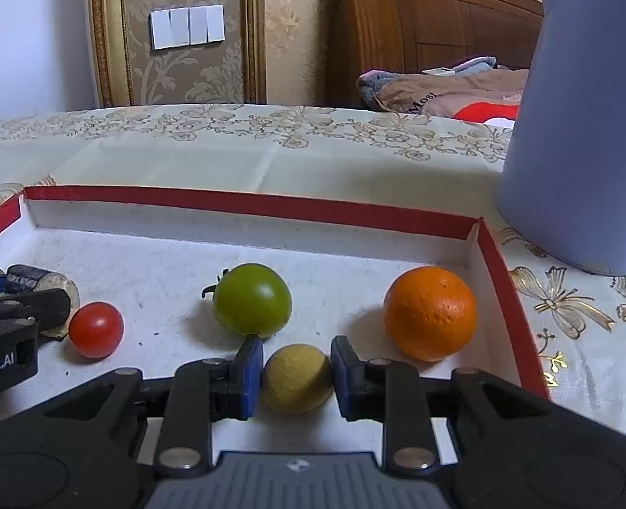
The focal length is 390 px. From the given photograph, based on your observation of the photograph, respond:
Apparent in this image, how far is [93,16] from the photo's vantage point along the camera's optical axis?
0.62m

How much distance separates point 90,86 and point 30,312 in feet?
2.82

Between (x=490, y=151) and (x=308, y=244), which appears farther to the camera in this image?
(x=490, y=151)

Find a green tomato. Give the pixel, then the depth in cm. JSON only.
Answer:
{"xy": [252, 298], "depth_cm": 16.8}

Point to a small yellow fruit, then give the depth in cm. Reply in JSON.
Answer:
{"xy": [296, 379], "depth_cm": 12.6}

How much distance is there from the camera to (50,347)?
171 mm

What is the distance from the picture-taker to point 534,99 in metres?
0.25

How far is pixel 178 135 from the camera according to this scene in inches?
15.79

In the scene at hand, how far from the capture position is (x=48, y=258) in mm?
226

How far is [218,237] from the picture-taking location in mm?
241

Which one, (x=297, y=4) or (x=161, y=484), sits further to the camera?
(x=297, y=4)

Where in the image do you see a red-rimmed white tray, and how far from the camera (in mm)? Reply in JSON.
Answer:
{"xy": [255, 207], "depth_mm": 230}

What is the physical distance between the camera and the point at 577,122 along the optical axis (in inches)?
8.39

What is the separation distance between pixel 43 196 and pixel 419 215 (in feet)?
0.83

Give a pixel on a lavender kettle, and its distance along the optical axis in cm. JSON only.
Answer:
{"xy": [608, 111], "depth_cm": 19.3}

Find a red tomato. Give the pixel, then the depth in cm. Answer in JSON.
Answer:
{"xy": [96, 329], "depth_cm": 16.0}

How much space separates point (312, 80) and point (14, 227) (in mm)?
1006

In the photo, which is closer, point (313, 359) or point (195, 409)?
point (195, 409)

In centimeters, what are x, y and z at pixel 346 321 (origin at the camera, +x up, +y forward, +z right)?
(-3.3, 19.6, 1.7)

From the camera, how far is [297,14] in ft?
3.12

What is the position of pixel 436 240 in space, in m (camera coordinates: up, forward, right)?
(0.008, 0.225, 0.072)

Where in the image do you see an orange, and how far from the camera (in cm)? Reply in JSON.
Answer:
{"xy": [430, 312], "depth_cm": 16.1}

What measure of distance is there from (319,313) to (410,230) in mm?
73
